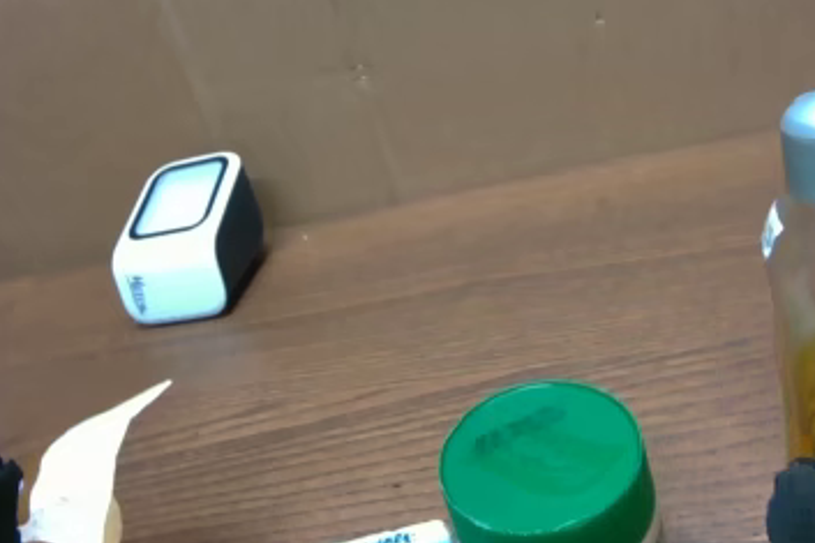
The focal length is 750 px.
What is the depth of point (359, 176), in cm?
65.6
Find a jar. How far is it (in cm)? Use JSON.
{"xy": [546, 467], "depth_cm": 23.1}
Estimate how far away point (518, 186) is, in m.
0.621
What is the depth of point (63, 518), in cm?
28.3
